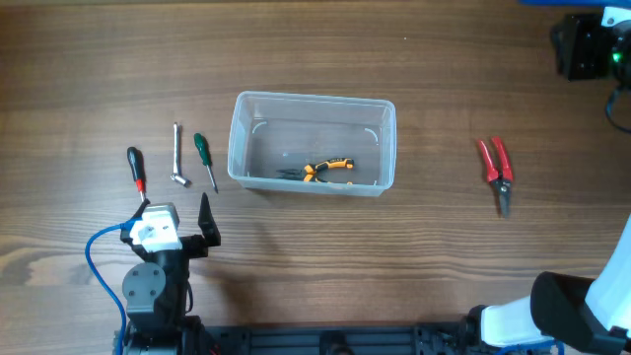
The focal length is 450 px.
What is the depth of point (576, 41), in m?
0.469
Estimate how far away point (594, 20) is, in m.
0.459
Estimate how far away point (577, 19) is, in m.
0.464
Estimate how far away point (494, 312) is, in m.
0.658
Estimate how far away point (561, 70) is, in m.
0.510
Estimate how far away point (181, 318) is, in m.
0.657
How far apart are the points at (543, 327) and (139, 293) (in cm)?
47.6
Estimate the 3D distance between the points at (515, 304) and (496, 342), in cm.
8.9
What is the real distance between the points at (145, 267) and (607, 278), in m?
0.525
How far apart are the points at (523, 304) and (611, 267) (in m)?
0.182
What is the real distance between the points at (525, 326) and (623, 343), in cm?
17.4
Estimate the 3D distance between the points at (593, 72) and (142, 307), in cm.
59.1
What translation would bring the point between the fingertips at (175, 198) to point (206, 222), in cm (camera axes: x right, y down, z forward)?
6.7, 3.4, -6.4
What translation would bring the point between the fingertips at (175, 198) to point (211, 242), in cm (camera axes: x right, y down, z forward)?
6.6, 7.0, -2.5
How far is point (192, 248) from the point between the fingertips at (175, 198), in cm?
10.5
